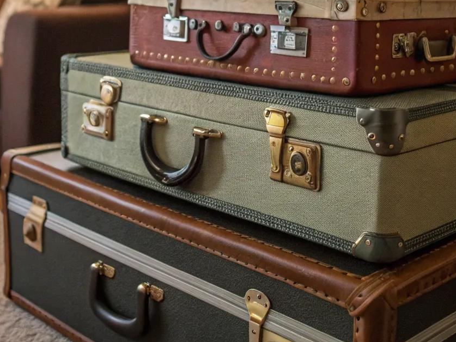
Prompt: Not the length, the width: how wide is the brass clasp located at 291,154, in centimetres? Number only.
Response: 8.2

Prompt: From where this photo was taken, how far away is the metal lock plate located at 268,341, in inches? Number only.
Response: 70.3

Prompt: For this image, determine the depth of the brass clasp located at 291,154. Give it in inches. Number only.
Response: 70.9

